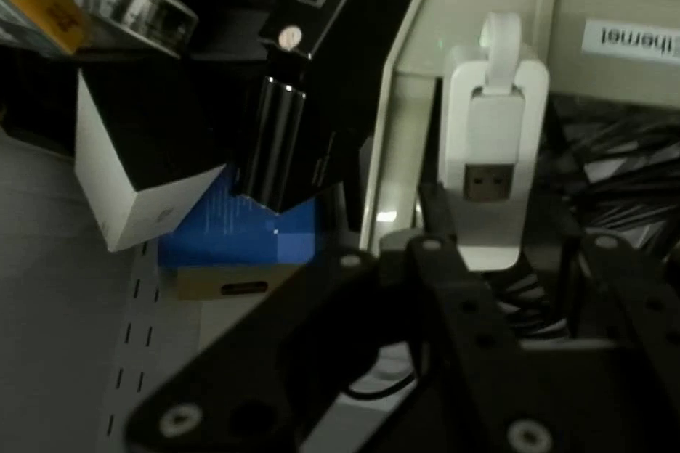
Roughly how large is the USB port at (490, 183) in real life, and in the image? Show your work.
Actual size: about 1.4 cm
Edges: (464, 183), (511, 183)
Apparent size = 511 - 464 = 47 px
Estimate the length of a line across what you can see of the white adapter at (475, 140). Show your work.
Actual size: about 2.8 cm
Edges: (440, 138), (538, 144)
Apparent size = sqrt((538 - 440)^2 + (144 - 138)^2) = 98 px
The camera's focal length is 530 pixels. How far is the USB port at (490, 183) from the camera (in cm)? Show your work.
Depth = focal length * actual size / apparent size = 530 * 1.4 / 47 = 15.8 cm
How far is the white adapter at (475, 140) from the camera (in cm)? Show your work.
Depth = focal length * actual size / apparent size = 530 * 2.8 / 98 = 15.1 cm
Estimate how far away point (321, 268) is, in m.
0.113
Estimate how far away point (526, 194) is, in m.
0.159
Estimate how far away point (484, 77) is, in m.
0.142
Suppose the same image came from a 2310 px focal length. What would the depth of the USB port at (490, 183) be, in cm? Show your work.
Depth = focal length * actual size / apparent size = 2310 * 1.4 / 47 = 68.8 cm
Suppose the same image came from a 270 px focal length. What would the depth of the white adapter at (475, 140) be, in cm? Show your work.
Depth = focal length * actual size / apparent size = 270 * 2.8 / 98 = 7.7 cm
